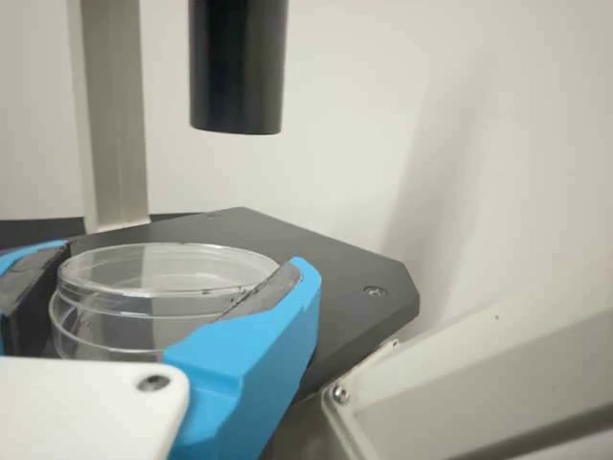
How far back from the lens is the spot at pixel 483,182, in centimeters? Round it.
I'd say 31 centimeters.
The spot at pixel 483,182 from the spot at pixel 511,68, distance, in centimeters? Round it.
They're about 8 centimeters apart.
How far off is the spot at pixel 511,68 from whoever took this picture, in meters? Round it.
Around 0.28 meters.
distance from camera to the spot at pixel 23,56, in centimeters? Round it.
Around 78 centimeters.
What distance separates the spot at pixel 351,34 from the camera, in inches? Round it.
16 inches.
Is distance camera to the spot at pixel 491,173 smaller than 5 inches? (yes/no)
no
